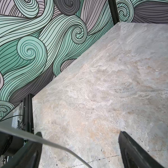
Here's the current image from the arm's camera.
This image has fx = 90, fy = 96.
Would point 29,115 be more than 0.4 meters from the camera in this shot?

yes

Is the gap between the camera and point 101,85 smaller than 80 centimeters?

yes

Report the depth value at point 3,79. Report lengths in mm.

513 millimeters

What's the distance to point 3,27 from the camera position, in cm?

41.6 centimeters

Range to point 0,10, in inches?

15.3 inches

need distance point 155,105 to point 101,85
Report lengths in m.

0.178 meters

